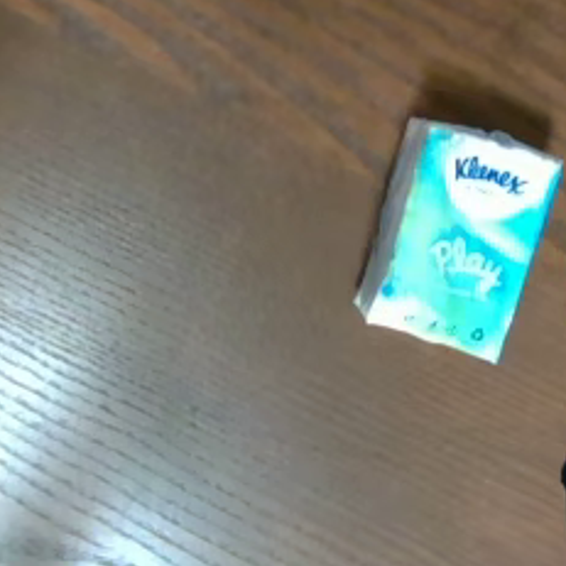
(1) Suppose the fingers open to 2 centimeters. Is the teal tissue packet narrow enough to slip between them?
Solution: No.
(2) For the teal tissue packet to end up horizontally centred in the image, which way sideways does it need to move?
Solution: Left.
